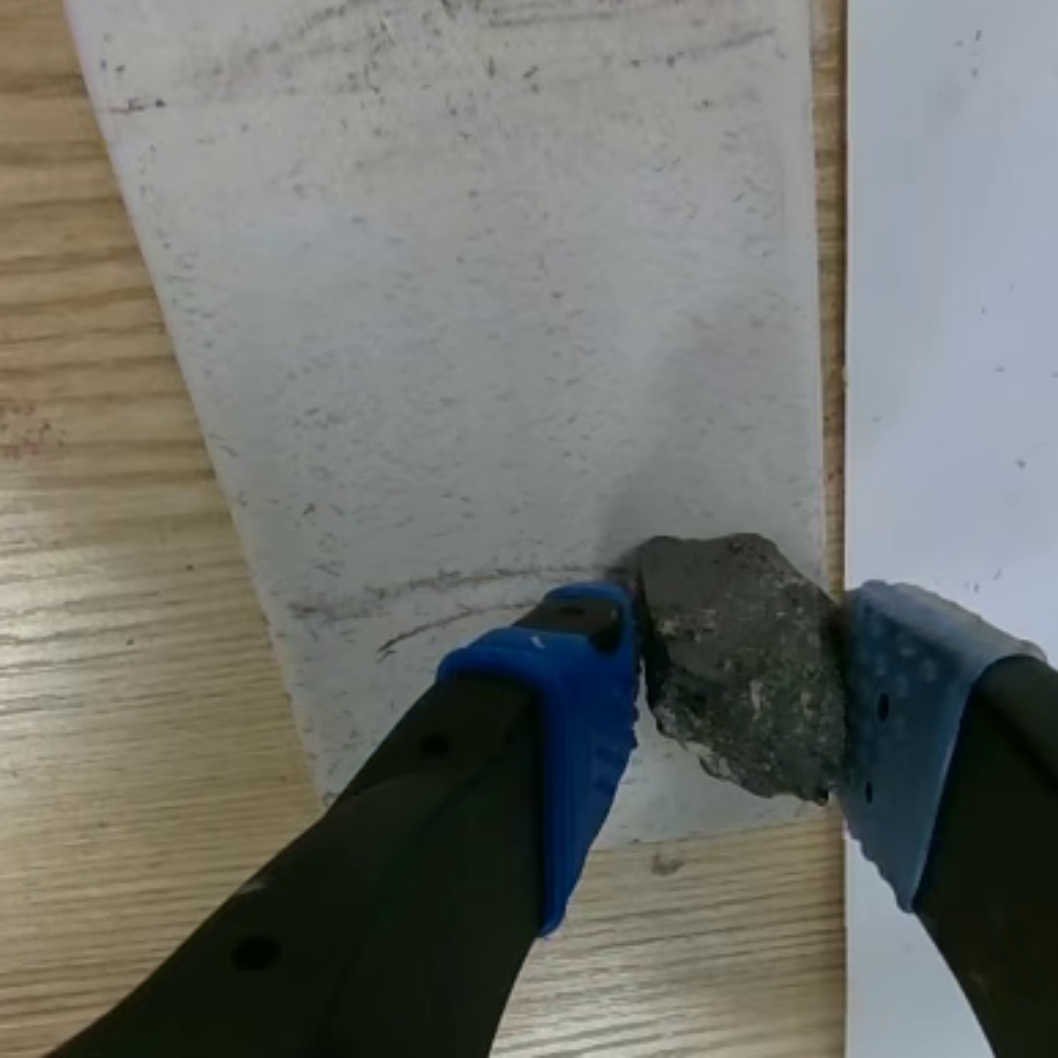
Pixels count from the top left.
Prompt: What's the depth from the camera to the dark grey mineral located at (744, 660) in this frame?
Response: The depth is 12.0 cm.

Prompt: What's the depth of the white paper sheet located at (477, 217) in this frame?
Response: The depth is 9.2 cm.

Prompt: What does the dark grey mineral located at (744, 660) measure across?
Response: 2.2 cm wide.

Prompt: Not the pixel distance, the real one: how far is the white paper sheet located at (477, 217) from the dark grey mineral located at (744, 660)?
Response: It comes to 5.4 cm.

